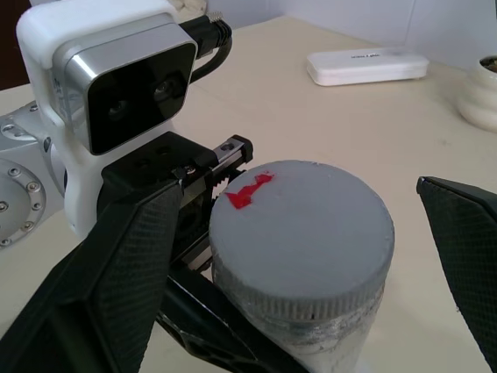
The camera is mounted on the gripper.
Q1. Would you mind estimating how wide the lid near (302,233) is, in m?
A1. roughly 0.05 m

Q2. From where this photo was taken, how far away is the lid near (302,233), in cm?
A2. roughly 9 cm

